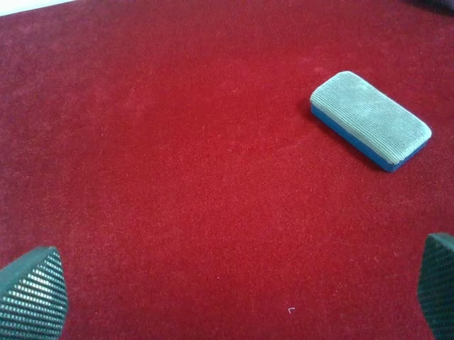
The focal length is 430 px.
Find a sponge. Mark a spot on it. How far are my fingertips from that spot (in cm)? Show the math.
Where the fingertips would meet: at (242, 271), depth ≈ 12.0 cm
Sponge: at (388, 134), depth ≈ 39.7 cm
Ahead = object depth − fingertip depth = 39.7 − 12.0 = 27.7 cm
Right of the fingertips ≈ 14.1 cm
Down from the fingertips ≈ -6.1 cm
Straight-line distance = √(ahead² + right² + down²) = √(27.7² + 14.1² + (-6.1)²) = 31.7 cm
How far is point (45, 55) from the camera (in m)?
0.542
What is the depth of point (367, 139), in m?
0.400
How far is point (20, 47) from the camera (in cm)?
55.4
